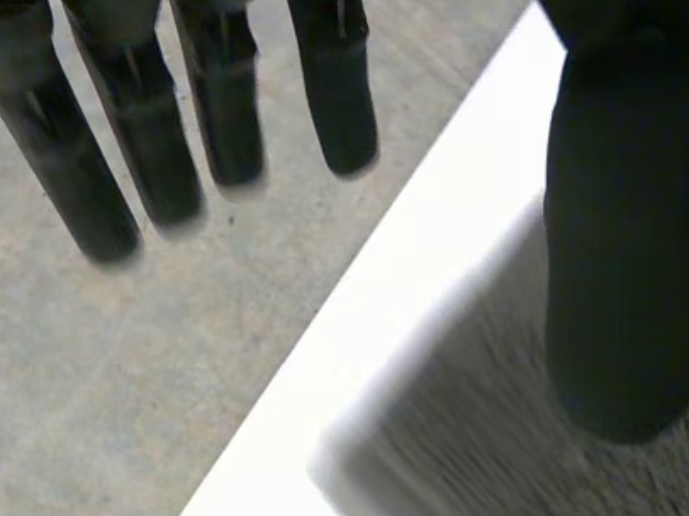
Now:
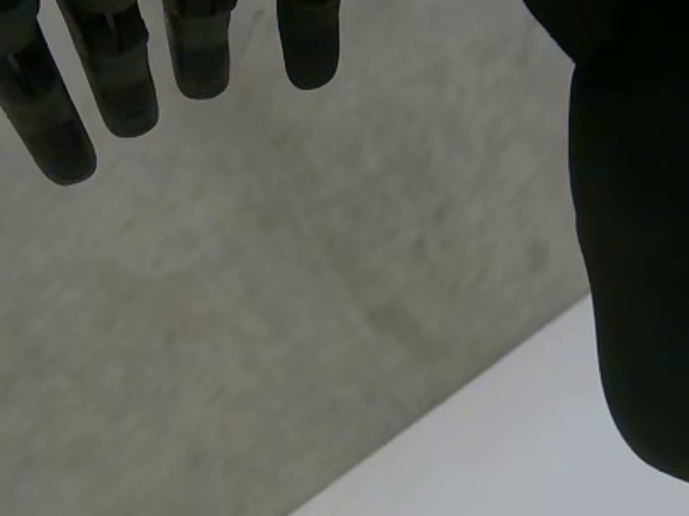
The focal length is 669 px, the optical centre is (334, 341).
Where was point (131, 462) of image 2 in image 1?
[160, 246]
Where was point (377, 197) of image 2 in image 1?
out of view
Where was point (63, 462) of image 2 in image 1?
[83, 271]
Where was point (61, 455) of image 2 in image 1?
[78, 263]
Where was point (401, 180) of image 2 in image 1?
out of view
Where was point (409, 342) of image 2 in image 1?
out of view
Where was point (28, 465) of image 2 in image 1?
[45, 288]
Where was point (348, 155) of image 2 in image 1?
out of view
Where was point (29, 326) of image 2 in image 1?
out of view
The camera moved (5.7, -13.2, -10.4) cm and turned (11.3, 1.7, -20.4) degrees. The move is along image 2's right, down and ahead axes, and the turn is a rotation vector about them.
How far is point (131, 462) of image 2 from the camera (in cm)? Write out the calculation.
Match in image 1: (160, 246)
Lens distortion: small
Corrected for the turn = (160, 246) rotated by (-11.3, -1.7, 20.4) degrees = (163, 318)
Shift in y = 318 − 462 = -144 px
Pixels from centre = 318 − 341 = -23 px
Depth = (focal length × move down − pixels from centre × move ahead) ÷ shift = (669 × (-13.2) − (-23) × (-10.4)) ÷ (-144) = (-8830.8 − 239.2) ÷ (-144) = -9070 ÷ (-144) = 63.0 cm
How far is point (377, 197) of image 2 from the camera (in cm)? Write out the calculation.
Match in image 1: out of view, so can't triangulate
Estimated depth ≈ 67.5 cm
